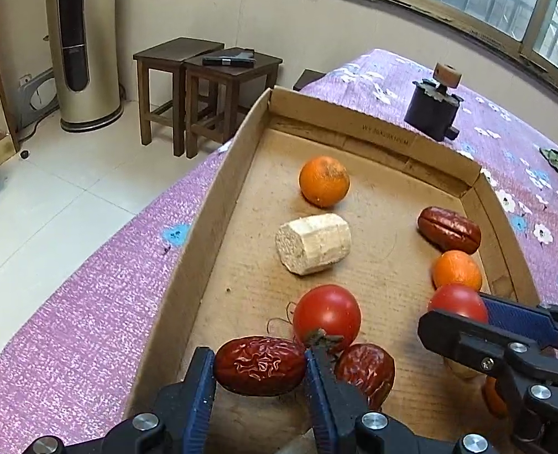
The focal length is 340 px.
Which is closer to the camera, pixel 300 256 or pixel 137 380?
pixel 137 380

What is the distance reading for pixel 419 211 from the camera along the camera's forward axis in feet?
0.824

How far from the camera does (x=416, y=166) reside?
0.923 ft

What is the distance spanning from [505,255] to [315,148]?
0.172 m

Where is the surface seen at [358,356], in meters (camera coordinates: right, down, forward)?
(0.032, 0.050, 0.125)

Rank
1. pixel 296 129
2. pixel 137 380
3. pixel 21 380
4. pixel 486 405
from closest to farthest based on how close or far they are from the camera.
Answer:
pixel 137 380 → pixel 21 380 → pixel 486 405 → pixel 296 129

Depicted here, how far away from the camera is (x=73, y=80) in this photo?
139.7cm

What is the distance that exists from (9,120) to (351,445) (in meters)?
1.995

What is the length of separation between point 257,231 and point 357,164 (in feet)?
0.409

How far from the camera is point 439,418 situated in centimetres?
13.4

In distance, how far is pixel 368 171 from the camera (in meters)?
0.271

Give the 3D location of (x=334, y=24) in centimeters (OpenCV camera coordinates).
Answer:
(23.4, -83.7, 121.2)

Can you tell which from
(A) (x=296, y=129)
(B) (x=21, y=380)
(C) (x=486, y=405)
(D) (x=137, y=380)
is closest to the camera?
(D) (x=137, y=380)

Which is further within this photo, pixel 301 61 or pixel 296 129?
pixel 301 61

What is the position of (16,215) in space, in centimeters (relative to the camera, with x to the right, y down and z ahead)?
(-108.6, -8.4, 112.0)

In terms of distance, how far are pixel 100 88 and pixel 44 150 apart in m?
0.439

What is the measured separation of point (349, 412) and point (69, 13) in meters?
1.795

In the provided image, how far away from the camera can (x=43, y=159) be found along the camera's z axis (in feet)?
4.576

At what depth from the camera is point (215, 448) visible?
109 millimetres

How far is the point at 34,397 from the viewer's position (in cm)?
10.6

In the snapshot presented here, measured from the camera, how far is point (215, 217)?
165mm

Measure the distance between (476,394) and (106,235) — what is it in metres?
1.234

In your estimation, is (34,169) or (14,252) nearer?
(14,252)
